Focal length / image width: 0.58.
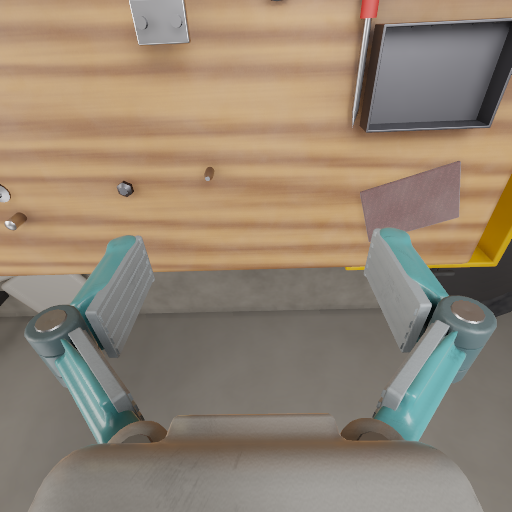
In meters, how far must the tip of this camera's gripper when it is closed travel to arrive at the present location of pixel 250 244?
0.349

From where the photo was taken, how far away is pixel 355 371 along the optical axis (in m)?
1.393

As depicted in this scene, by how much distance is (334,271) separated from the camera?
1.533 m

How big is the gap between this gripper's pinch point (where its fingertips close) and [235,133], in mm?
290

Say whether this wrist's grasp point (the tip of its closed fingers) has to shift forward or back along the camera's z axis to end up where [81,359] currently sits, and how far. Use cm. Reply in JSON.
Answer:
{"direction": "back", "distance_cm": 5.4}

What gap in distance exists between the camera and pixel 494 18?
0.290m

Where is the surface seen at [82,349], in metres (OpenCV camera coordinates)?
(-0.048, 0.026, 0.084)

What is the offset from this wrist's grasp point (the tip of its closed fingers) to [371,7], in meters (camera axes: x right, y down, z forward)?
(0.111, -0.238, 0.160)

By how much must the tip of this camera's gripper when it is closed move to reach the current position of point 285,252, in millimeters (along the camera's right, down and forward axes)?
(47, -5, 357)

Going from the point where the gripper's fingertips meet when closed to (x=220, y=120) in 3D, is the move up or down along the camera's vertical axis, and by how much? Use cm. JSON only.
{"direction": "up", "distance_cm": 16.4}

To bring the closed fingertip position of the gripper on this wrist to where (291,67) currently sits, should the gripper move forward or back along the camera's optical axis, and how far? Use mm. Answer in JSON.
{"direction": "forward", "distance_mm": 204}

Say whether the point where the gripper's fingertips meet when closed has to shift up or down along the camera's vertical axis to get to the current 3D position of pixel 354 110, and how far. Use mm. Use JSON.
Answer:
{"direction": "up", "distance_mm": 167}

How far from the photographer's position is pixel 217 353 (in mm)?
1499

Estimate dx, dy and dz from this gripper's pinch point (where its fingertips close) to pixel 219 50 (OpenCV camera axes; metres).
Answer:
(-0.040, -0.220, 0.194)

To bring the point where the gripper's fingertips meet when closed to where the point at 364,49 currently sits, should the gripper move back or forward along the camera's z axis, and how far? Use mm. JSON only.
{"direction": "forward", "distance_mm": 183}

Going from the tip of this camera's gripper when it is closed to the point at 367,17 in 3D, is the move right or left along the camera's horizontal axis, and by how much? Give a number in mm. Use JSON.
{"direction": "right", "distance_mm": 109}

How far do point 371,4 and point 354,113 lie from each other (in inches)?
3.87

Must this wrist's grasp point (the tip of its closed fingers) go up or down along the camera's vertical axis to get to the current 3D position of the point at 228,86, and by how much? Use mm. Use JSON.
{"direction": "up", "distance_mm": 193}
